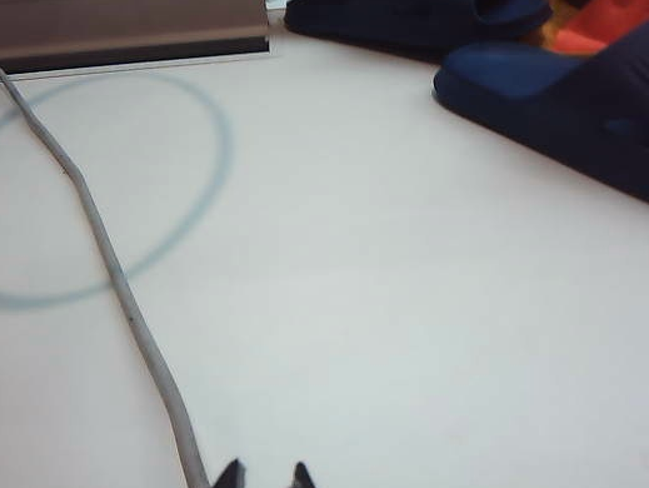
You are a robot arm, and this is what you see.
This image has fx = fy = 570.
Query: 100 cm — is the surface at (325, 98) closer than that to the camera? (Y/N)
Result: Y
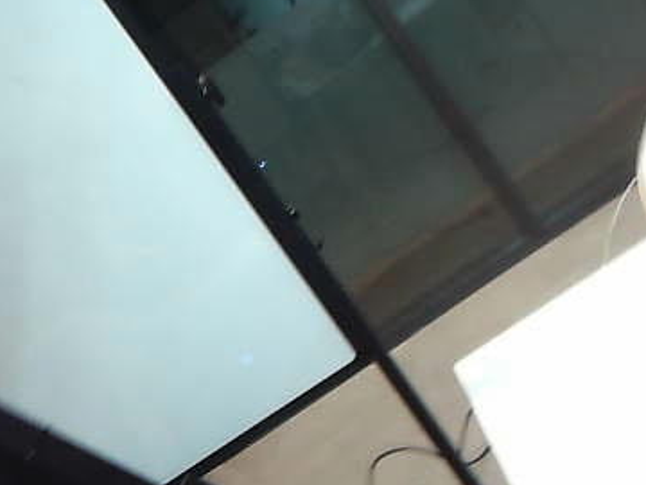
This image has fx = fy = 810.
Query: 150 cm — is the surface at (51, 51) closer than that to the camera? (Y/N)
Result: Y
